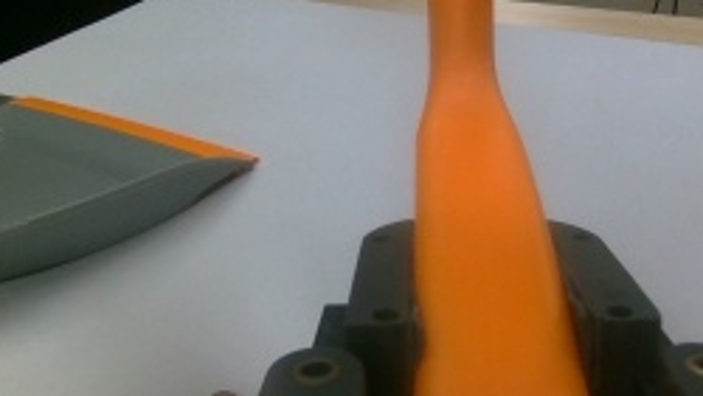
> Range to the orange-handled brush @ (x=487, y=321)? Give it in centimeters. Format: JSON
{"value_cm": 8.0}
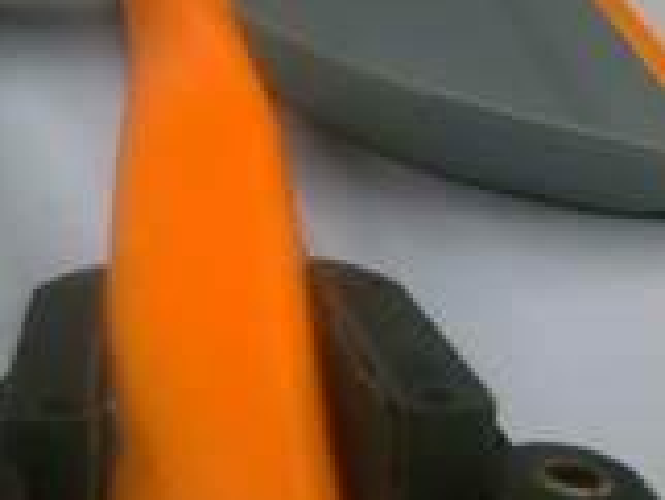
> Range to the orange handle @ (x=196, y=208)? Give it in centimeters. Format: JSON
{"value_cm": 9.2}
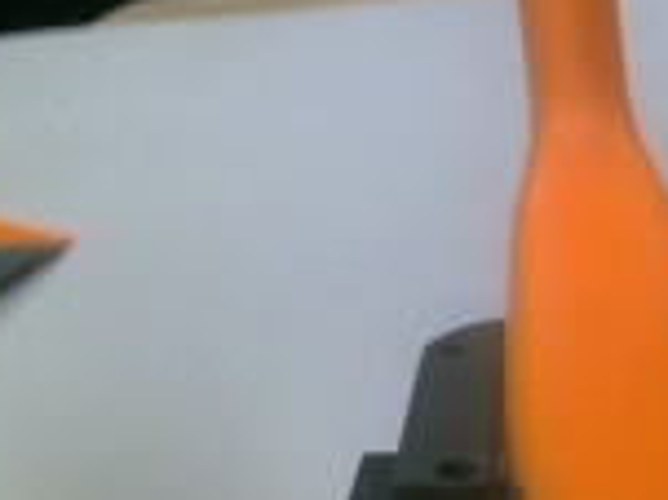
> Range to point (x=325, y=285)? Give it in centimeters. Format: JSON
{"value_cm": 26.1}
